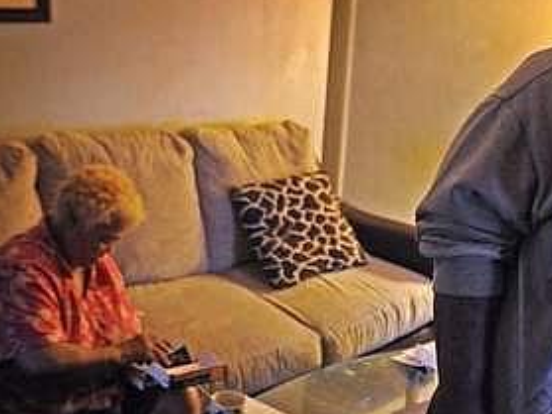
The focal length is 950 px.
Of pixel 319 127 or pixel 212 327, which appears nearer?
pixel 212 327

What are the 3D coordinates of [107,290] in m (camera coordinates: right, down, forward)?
(-0.37, 0.19, 2.20)

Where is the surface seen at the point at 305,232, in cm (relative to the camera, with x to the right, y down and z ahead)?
(10, 8, 307)

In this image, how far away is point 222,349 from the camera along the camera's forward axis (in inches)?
98.0

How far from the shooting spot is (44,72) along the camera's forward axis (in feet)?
9.54

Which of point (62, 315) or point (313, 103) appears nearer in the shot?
point (62, 315)

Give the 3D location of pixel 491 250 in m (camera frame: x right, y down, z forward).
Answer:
(0.26, 0.05, 1.12)

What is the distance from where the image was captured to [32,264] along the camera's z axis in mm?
2029

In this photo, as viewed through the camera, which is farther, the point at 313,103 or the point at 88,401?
the point at 313,103

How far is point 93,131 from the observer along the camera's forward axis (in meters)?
3.05

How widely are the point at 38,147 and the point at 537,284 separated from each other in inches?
76.3

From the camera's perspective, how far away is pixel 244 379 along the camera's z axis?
2.47 metres

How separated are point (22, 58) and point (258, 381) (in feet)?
3.81

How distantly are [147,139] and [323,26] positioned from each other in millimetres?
951

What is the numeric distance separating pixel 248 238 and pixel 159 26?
2.41ft

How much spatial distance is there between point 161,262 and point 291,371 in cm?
58

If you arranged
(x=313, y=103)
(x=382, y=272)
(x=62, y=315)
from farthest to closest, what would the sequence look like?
(x=313, y=103) > (x=382, y=272) > (x=62, y=315)

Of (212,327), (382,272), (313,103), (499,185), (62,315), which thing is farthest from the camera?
(313,103)

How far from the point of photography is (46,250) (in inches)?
80.9

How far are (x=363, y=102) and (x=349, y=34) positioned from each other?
0.33 meters

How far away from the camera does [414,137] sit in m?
4.47

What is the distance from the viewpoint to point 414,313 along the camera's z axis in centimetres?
296

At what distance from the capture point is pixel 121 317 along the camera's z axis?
2210mm
